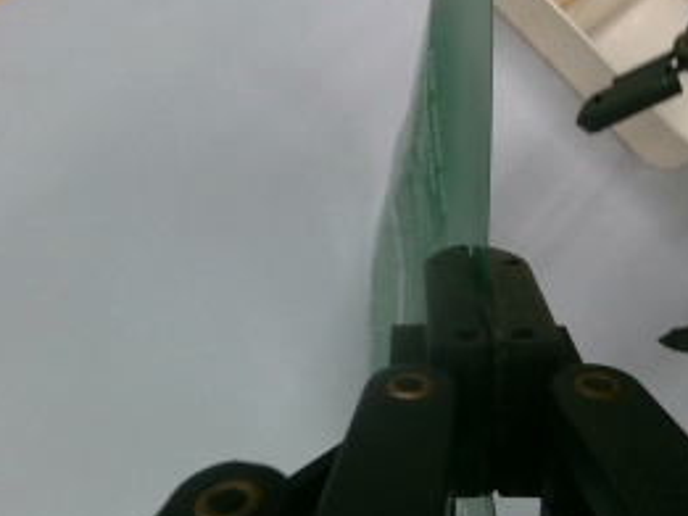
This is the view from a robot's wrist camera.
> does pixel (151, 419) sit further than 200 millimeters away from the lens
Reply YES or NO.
YES
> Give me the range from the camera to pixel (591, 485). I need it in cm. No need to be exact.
6 centimeters
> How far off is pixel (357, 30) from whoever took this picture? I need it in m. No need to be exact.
0.35 meters
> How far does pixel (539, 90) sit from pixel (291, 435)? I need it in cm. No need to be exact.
25 centimeters
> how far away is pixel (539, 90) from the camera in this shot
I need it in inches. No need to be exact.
14 inches
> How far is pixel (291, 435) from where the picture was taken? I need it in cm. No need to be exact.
29 centimeters
